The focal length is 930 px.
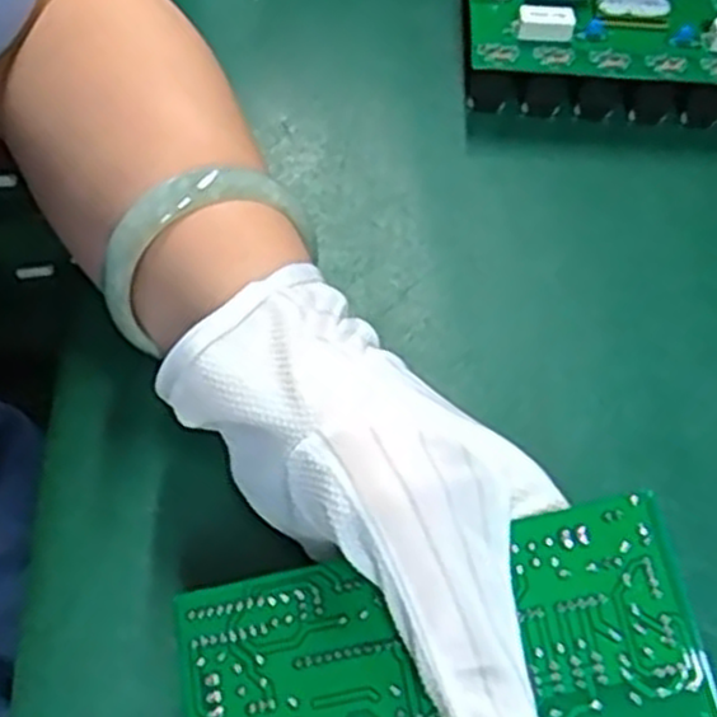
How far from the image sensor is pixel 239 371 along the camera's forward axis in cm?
24.3

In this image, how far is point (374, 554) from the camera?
8.60 inches

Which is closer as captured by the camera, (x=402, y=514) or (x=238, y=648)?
(x=402, y=514)

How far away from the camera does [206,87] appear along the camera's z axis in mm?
315

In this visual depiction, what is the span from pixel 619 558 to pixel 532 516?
2.3 centimetres

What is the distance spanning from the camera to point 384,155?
383 mm

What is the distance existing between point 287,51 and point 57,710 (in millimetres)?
285

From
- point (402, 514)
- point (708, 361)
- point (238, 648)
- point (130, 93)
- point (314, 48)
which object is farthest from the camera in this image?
point (314, 48)

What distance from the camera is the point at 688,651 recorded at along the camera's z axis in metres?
0.220

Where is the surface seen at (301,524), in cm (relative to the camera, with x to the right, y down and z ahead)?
(-1.5, 4.4, 25.2)

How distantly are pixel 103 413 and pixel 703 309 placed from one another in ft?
0.726

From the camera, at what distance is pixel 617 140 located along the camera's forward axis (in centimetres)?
39.1

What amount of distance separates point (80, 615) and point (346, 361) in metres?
0.120

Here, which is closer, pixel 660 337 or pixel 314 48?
pixel 660 337

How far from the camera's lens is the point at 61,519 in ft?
0.995

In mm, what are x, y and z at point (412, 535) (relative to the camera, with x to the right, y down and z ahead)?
(13, 41, 216)

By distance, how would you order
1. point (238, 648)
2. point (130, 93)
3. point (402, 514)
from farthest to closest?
point (130, 93) → point (238, 648) → point (402, 514)

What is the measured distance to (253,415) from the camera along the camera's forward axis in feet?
0.784

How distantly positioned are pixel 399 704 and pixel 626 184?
0.777 feet

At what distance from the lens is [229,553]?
0.956 feet

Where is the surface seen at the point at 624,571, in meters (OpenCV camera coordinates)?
(0.065, 0.052, 0.228)

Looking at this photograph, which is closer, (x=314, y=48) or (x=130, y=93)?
(x=130, y=93)

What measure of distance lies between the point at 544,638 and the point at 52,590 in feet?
0.505
